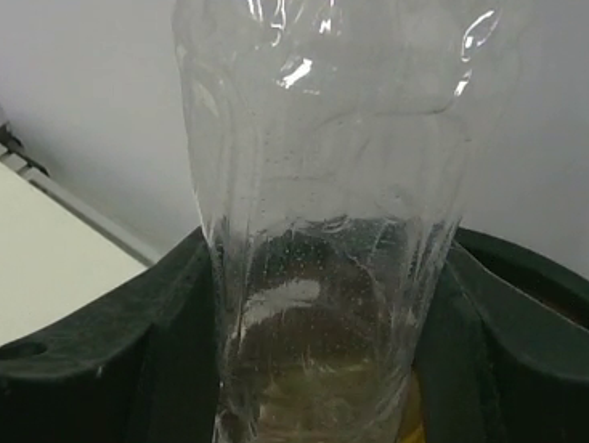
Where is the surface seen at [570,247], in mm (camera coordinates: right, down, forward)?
(131, 13, 294)

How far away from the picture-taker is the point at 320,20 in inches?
7.37

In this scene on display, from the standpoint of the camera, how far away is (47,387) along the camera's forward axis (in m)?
0.055

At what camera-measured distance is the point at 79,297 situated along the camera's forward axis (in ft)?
1.618

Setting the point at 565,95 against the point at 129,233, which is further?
the point at 129,233

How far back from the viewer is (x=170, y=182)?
1.625 ft

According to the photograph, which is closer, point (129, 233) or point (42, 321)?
point (42, 321)

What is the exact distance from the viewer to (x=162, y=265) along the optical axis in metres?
0.114

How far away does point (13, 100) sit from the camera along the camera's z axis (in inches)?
22.73

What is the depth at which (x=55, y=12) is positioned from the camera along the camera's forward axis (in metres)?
0.425

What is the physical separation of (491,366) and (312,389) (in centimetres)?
6.0

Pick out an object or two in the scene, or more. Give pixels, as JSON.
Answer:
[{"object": "clear bottle", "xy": [329, 175]}]

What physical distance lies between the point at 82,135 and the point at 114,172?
40mm

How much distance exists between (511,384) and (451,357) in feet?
0.101

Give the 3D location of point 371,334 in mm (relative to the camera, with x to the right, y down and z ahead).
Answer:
(16, 22, 129)

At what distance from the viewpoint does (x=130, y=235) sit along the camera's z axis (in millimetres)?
552

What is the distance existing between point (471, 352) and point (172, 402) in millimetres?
44

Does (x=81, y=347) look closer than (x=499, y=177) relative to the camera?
Yes
